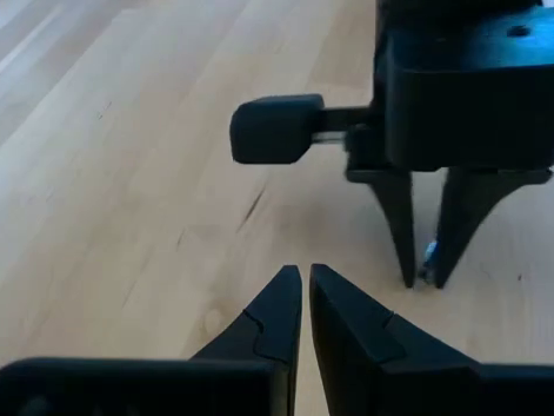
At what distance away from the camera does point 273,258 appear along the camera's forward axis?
23.4 centimetres

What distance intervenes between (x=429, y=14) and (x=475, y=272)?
14.5cm

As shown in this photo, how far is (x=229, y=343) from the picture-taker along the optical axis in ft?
0.202

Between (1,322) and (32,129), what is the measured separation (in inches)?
6.90

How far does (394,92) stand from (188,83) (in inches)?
9.96

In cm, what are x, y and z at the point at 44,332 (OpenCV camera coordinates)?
(-14.3, 7.7, 22.4)

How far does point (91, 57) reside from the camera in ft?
1.214

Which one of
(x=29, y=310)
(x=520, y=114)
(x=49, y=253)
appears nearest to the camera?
(x=520, y=114)

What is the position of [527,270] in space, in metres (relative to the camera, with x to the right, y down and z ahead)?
(0.137, 0.034, 0.214)

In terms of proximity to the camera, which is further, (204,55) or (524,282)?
(204,55)

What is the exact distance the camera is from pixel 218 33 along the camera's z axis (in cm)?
36.4

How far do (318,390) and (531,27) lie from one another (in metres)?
0.174

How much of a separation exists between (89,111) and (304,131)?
0.779 feet

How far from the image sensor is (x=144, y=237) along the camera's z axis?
0.252 m

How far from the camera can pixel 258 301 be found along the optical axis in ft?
0.258

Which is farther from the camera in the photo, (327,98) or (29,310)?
(327,98)

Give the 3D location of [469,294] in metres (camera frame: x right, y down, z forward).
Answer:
(0.104, 0.047, 0.211)

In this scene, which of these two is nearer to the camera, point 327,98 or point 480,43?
point 480,43

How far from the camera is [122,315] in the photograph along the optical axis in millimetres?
225

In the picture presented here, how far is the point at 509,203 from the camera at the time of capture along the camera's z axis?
0.779 ft

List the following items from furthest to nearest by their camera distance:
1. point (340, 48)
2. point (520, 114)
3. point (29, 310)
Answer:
point (340, 48) > point (29, 310) > point (520, 114)

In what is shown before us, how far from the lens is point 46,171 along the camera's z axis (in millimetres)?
295

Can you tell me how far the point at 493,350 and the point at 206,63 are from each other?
303mm
